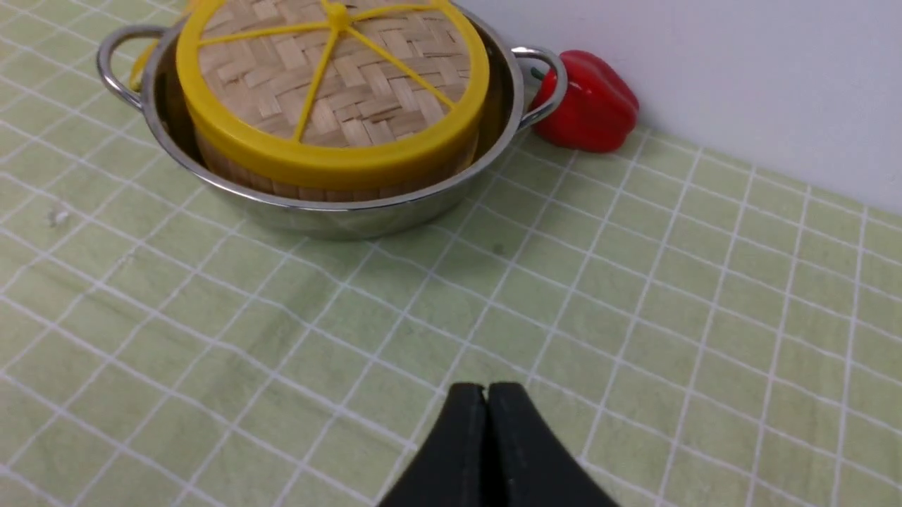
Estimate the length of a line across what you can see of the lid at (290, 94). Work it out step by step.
True size ~ 20.5 cm
Edge pixels: (185, 94), (485, 94)
Apparent size = 485 - 185 = 300 px
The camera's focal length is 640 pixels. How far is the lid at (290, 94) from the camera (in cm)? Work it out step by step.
Depth = focal length * true size / apparent size = 640 * 20.5 / 300 = 43.7 cm
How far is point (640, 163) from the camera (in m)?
0.56
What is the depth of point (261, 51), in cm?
44.7
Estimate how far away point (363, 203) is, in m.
0.41
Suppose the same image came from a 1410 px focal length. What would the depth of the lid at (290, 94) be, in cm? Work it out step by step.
Depth = focal length * true size / apparent size = 1410 * 20.5 / 300 = 96.3 cm
